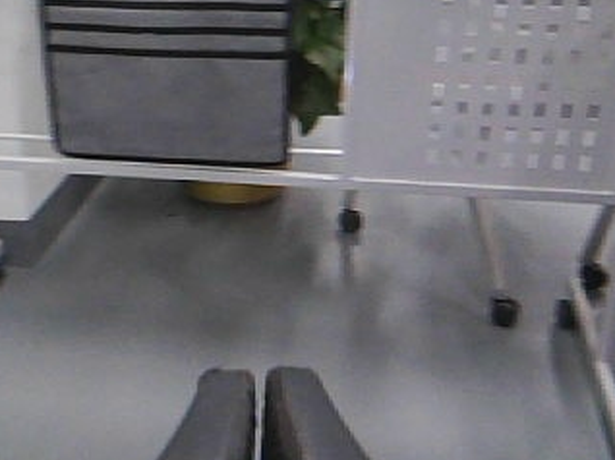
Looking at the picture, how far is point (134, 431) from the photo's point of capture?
5.305 ft

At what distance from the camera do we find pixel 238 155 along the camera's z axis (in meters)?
1.581

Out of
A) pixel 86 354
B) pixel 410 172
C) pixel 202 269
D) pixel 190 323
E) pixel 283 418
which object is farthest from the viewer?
pixel 202 269

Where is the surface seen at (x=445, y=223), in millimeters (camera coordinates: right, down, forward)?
(346, -17, 2426)

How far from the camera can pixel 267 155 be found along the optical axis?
1.576 m

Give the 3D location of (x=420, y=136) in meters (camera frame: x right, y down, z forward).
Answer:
(0.181, -0.151, 1.542)

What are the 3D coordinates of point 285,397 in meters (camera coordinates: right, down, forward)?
(-0.003, 0.019, 0.107)

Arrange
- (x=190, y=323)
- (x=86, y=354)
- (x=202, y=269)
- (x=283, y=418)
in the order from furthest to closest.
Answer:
(x=202, y=269)
(x=190, y=323)
(x=86, y=354)
(x=283, y=418)

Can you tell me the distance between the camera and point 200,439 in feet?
0.314

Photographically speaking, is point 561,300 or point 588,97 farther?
point 561,300

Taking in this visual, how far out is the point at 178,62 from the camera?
151.4cm

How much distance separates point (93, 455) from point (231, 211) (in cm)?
99.1

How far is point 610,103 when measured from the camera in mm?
1492

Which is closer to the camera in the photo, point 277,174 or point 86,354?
point 277,174

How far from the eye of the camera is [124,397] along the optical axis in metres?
1.704

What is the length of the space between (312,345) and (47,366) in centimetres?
50.8

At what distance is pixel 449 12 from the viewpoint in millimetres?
1450

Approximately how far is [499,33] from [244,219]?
1080mm

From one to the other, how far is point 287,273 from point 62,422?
67.6cm

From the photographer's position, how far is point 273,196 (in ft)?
8.277

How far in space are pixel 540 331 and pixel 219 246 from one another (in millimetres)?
757

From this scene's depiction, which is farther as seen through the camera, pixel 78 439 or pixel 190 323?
pixel 190 323

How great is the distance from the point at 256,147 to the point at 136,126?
20.3 centimetres
